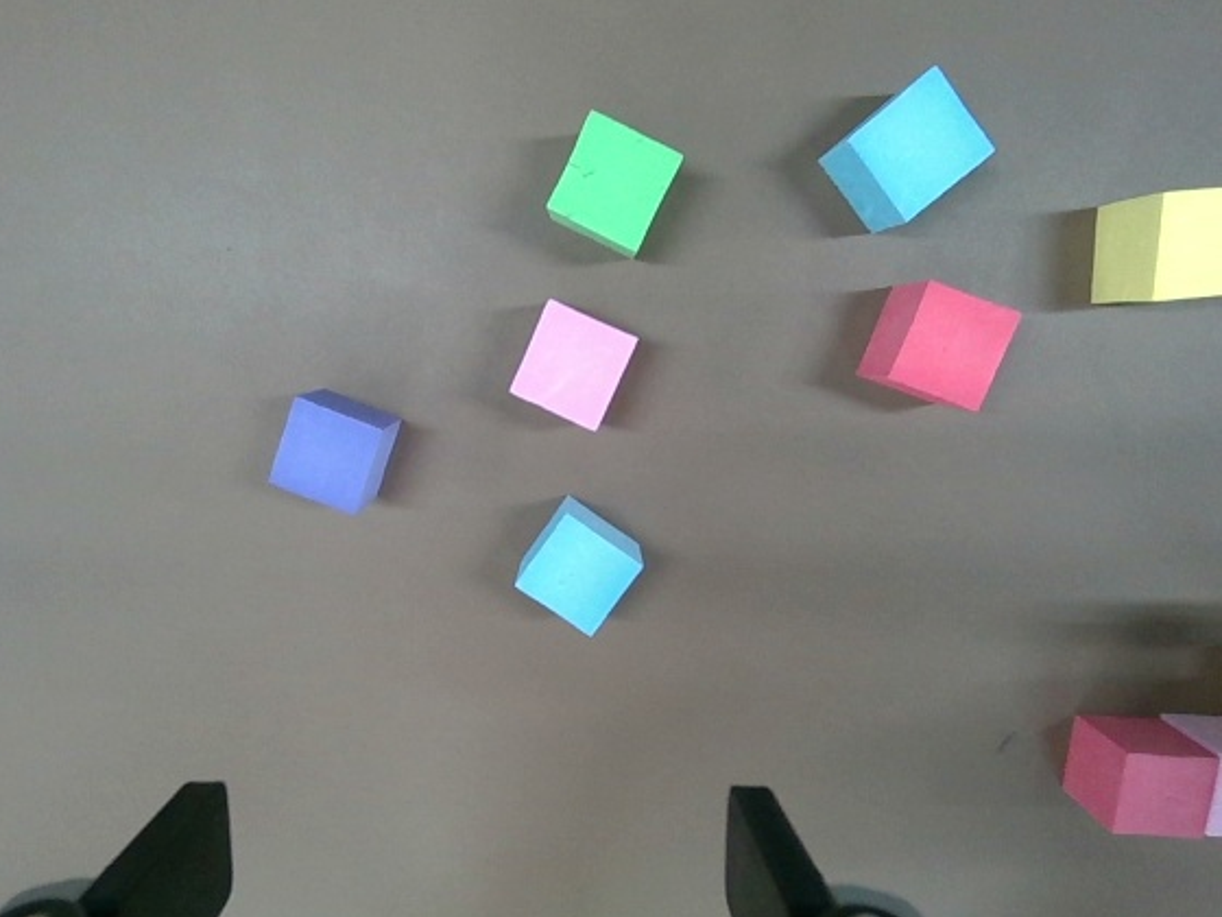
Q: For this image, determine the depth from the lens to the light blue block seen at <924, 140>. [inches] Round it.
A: 19 in.
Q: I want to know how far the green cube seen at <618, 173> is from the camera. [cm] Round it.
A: 49 cm.
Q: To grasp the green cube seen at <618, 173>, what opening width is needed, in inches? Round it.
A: 2 in.
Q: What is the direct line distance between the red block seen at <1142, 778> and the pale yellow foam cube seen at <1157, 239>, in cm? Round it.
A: 35 cm.
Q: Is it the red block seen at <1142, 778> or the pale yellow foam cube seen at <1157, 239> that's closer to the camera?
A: The pale yellow foam cube.
